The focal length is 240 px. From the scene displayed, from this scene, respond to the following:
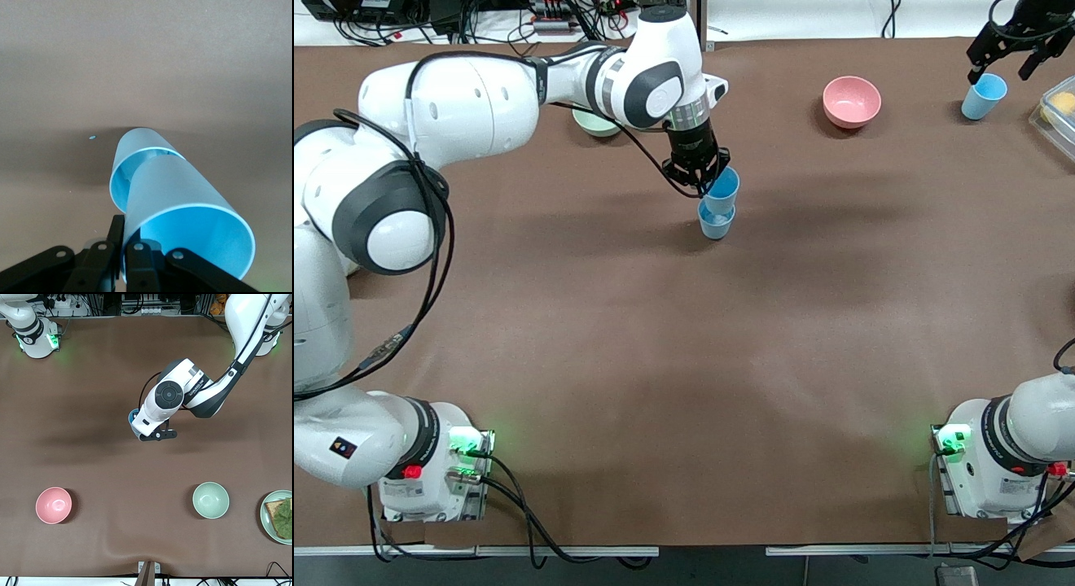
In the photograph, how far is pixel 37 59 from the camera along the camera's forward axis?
0.23 metres

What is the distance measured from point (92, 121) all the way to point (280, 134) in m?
0.24

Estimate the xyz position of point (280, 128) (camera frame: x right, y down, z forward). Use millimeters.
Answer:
(171, -22, 301)

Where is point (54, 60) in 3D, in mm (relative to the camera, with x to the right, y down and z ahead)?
(-92, -86, 234)

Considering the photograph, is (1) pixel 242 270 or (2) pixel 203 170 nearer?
(1) pixel 242 270

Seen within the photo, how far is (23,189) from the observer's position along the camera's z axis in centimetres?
28.6

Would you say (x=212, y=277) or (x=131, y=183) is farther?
(x=131, y=183)

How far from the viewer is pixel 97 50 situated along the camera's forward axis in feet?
0.77

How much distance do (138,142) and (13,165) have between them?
159 millimetres

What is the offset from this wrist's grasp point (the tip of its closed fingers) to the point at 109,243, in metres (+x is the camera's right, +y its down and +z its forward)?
(-0.006, -0.012, -0.040)

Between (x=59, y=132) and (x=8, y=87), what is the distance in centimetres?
6.8

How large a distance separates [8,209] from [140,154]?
0.19 meters

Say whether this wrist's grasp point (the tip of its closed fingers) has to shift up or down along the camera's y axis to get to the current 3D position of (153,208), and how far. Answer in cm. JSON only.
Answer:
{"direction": "up", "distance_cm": 3.1}

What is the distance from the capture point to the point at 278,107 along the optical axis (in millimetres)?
289

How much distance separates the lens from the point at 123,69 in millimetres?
247

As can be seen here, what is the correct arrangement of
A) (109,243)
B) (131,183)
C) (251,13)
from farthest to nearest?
(251,13) > (131,183) > (109,243)

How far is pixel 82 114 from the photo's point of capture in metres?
0.26

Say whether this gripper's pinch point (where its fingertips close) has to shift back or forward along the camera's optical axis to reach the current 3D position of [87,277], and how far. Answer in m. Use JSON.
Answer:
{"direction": "back", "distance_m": 0.073}

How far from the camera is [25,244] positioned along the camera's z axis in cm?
32.0

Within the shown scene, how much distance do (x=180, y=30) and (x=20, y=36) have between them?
15.6 centimetres

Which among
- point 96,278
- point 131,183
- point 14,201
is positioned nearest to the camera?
point 96,278

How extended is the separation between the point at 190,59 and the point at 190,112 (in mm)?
58

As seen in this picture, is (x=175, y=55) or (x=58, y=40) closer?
(x=58, y=40)

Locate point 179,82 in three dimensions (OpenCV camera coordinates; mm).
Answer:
(36, -70, 260)

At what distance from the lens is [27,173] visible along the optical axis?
27.8 cm

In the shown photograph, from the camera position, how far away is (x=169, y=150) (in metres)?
0.21

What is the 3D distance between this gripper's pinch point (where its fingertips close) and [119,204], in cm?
6.1
